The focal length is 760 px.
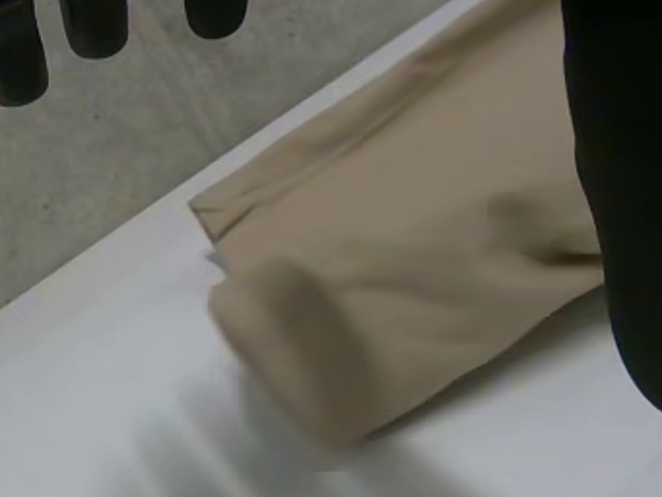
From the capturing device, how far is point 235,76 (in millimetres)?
686

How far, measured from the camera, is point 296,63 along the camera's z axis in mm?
711

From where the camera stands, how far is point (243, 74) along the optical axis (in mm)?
690

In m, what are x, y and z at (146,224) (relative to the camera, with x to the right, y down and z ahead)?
(-0.150, -0.020, 0.611)

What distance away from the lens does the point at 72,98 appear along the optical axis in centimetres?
62.4

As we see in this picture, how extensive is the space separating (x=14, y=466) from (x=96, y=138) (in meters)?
0.363

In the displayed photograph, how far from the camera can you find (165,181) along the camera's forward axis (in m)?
0.670

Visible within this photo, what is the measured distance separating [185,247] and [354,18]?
32.8cm

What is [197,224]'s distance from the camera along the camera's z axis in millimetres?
541

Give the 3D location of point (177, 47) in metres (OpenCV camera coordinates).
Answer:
(-0.132, -0.171, 0.658)

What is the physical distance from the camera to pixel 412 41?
2.332 ft

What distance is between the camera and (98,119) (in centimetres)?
63.6

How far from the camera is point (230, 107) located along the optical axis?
27.09 inches

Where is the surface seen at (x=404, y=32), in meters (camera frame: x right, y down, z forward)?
(0.067, -0.203, 0.756)
